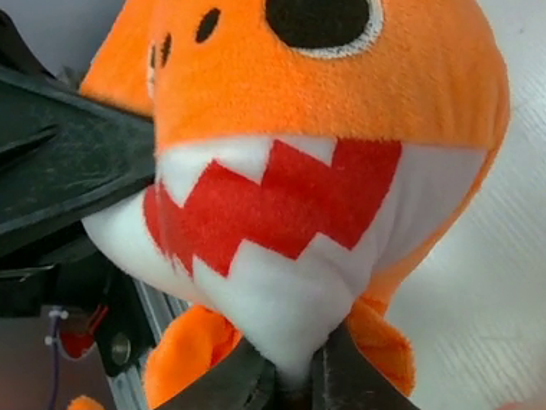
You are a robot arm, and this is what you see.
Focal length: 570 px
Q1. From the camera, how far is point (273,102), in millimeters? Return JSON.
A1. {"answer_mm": 103}

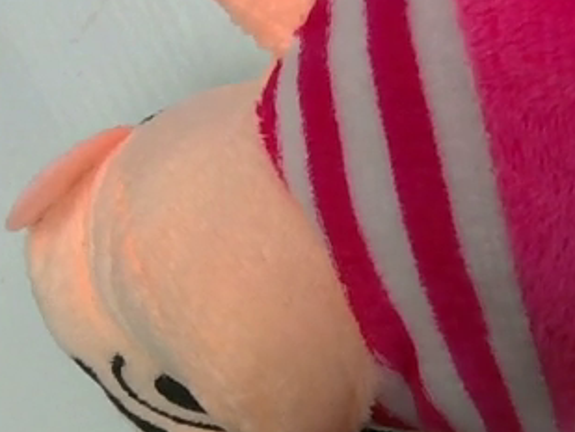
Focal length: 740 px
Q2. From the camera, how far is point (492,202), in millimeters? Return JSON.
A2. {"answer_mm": 80}

